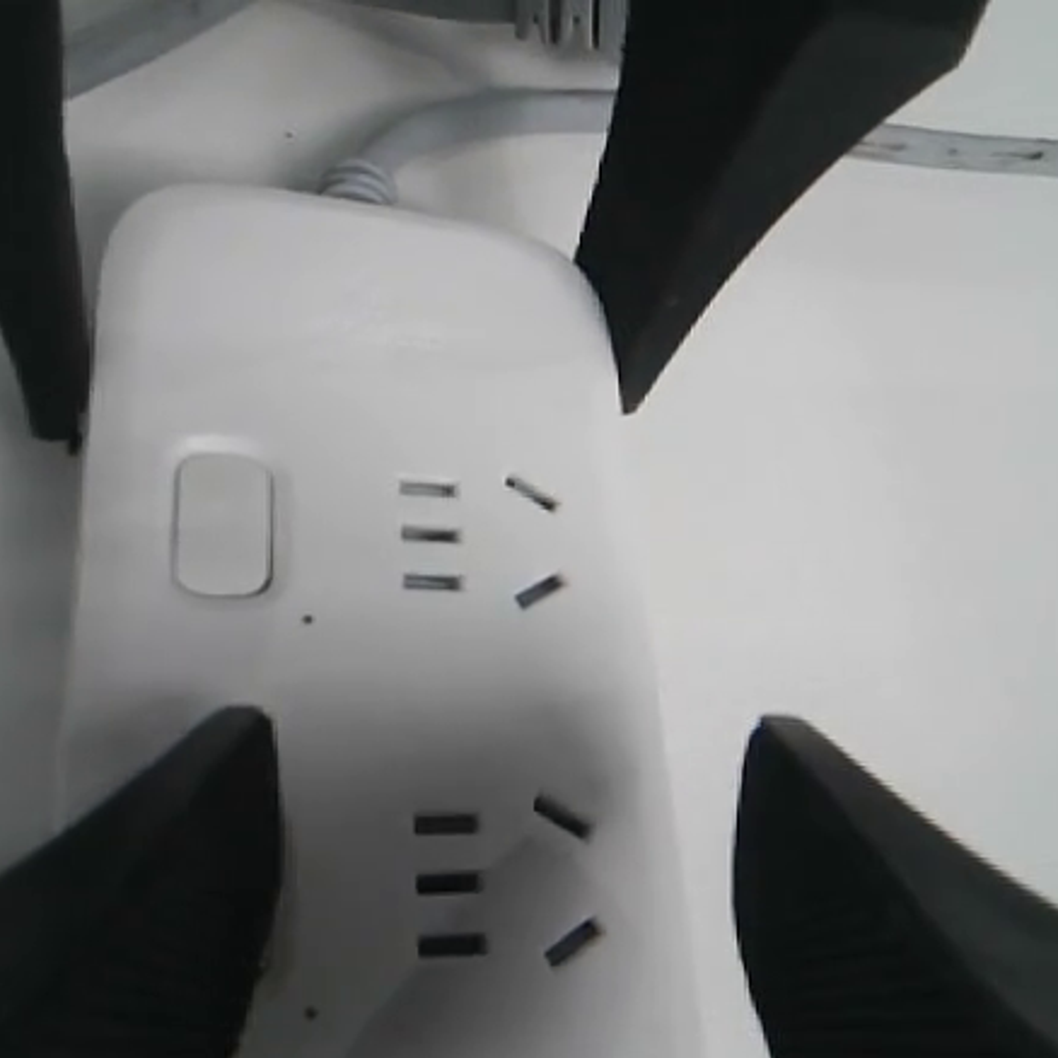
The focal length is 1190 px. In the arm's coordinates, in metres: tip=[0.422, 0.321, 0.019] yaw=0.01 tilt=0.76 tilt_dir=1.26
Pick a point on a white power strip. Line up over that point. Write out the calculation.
White power strip: pixel (353, 520)
Where the gripper would land: (499, 864)
Offset right in the picture ≈ -0.017 m
Offset up in the picture ≈ 0.036 m
Picture right, in the arm's axes = (cos(yaw), sin(yaw)) = (cos(0.01), sin(0.01)) = (1.000, 0.010)
Picture up, in the arm's axes = (-sin(yaw), cos(yaw)) = (-0.010, 1.000)
Move = offset right × picture right + offset up × picture up = -0.017 × (1.000, 0.010) + 0.036 × (-0.010, 1.000) = (-0.017, 0.036) m
Target = tip + move = (0.422, 0.321) + (-0.017, 0.036) = (0.405, 0.357) m
Distance to move = √((-0.017)² + 0.036²) = 0.040 m
Lined up before moving (within 0.02 m)? 0.040 ≥ 0.02, so no
